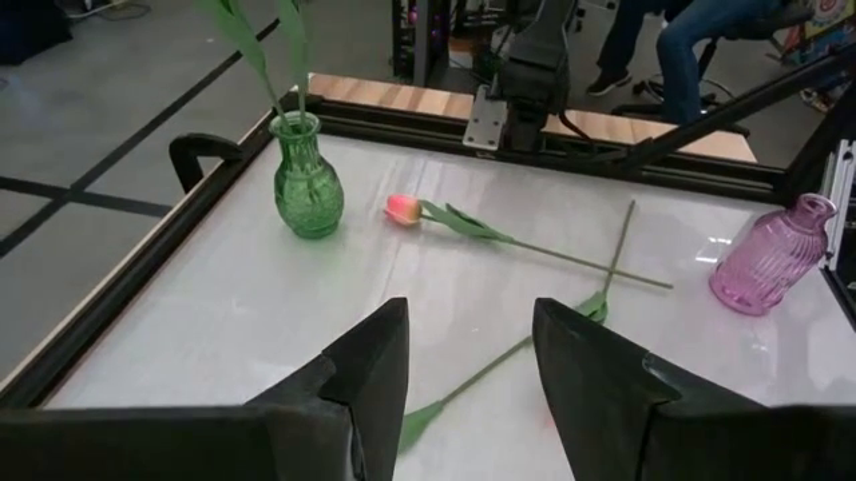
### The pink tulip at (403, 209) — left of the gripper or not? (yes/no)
Yes

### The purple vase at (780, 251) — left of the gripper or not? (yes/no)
No

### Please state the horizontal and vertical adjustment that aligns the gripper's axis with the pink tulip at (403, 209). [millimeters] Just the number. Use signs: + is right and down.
(-46, 78)

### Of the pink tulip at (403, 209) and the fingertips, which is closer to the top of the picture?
The pink tulip at (403, 209)

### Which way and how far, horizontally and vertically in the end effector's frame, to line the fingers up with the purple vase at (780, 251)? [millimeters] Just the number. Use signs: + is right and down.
(315, 88)

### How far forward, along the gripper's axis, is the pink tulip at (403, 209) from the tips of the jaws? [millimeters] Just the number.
394

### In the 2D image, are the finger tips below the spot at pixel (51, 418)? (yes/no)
No

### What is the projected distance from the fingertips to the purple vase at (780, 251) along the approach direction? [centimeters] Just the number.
28.1

